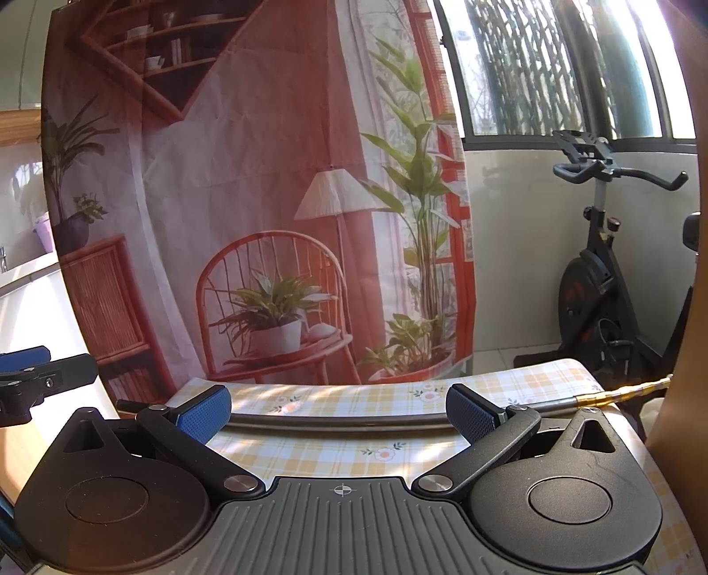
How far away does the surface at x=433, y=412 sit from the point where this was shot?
Estimated at 54 cm.
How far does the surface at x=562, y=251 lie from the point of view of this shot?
That's 129 cm.
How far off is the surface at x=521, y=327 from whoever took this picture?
That's 145 cm.
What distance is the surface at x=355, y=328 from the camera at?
It's roughly 99 cm from the lens.
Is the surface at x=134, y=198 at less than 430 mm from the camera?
no
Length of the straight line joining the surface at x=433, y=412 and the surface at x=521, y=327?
Roughly 117 cm in a straight line.
